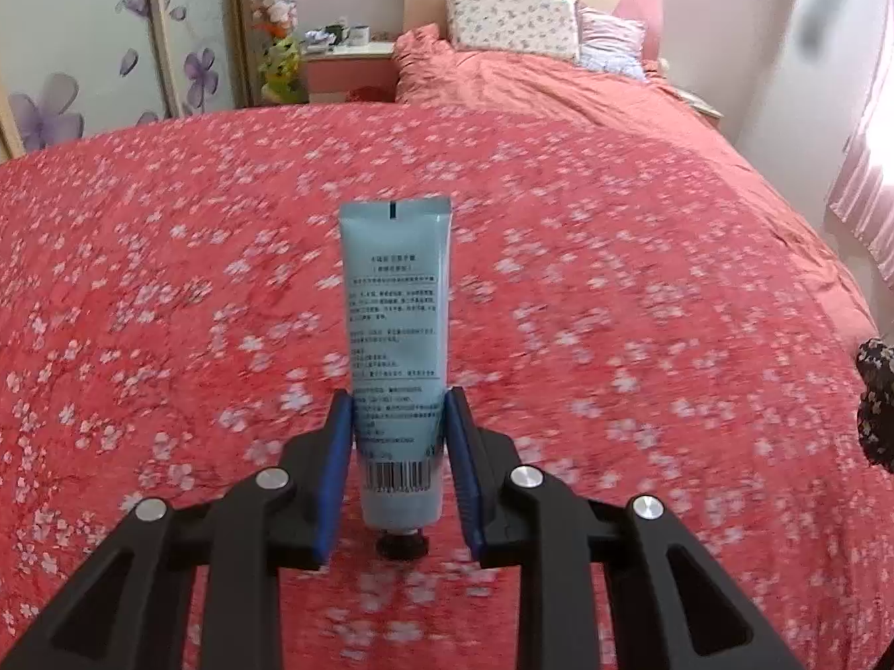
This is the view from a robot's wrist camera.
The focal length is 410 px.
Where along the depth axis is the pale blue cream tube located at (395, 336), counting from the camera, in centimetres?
10cm
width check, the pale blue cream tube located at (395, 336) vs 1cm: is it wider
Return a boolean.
true
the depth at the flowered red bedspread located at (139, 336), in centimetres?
17cm
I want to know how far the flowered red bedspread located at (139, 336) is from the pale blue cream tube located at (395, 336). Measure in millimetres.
145mm
